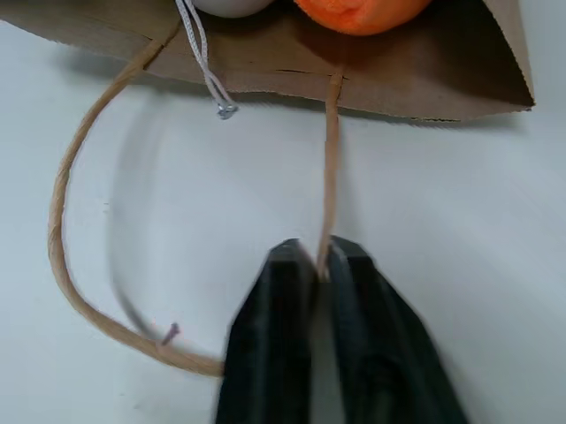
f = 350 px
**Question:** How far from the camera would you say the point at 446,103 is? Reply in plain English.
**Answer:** Looking through the camera, the point at 446,103 is about 0.114 m away.

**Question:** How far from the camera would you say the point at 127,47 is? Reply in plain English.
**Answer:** Looking through the camera, the point at 127,47 is about 0.126 m away.

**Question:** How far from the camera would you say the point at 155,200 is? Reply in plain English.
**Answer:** Looking through the camera, the point at 155,200 is about 0.115 m away.

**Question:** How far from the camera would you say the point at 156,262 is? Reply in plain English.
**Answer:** Looking through the camera, the point at 156,262 is about 0.104 m away.

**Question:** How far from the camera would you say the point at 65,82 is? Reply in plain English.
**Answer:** Looking through the camera, the point at 65,82 is about 0.136 m away.

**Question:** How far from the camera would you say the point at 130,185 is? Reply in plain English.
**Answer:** Looking through the camera, the point at 130,185 is about 0.117 m away.

